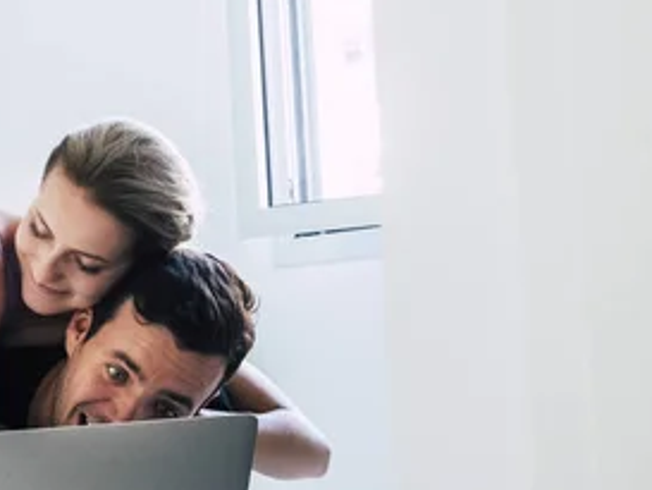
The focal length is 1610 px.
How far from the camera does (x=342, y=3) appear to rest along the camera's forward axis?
2.57 metres

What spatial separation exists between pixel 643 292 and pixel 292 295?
6.91 ft

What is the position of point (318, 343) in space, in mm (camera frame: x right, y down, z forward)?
(-12, 161, 2668)

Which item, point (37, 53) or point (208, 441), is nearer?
point (208, 441)

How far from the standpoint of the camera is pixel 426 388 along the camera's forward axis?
25.9 inches

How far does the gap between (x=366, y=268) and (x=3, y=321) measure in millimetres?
891

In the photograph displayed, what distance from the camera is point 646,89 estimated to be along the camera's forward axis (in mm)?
608

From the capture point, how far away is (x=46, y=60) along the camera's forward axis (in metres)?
3.12

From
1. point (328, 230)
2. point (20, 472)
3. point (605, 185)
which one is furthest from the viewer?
point (328, 230)

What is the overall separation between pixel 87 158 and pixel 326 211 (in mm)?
799

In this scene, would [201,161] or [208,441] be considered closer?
[208,441]

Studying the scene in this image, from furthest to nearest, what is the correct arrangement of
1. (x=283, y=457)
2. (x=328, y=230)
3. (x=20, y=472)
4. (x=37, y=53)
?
1. (x=37, y=53)
2. (x=328, y=230)
3. (x=283, y=457)
4. (x=20, y=472)

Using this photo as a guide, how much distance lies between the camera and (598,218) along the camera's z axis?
2.00 feet

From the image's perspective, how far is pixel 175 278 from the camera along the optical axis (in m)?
1.69

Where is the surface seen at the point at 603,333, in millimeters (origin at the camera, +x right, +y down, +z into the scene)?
(102, 33, 608)

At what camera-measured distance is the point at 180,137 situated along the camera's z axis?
2849mm

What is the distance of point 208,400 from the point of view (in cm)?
187

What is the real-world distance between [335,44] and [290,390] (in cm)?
59

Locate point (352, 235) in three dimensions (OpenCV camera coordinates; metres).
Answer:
(0.04, -0.02, 2.52)

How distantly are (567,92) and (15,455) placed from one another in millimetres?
902

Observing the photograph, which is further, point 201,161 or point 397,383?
point 201,161

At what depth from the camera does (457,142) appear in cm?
65

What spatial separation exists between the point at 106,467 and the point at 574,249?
35.0 inches
